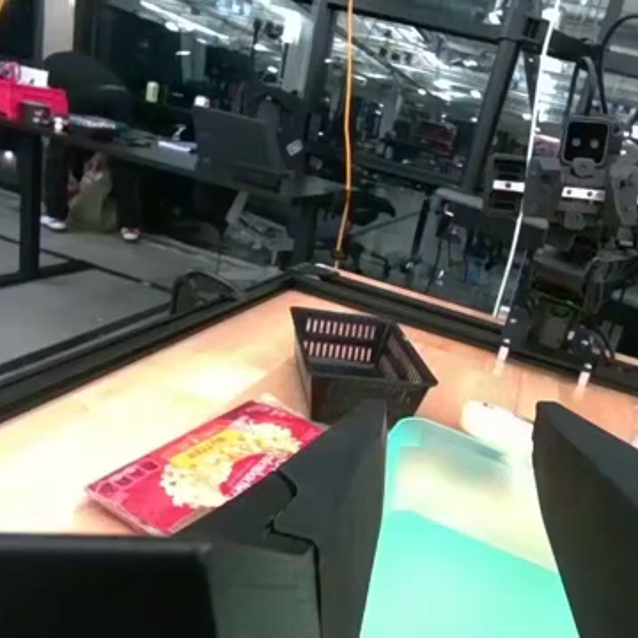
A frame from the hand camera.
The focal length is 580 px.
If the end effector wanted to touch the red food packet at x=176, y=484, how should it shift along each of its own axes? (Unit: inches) left by 6.1 in, then down by 6.4 in, then forward by 8.1 in
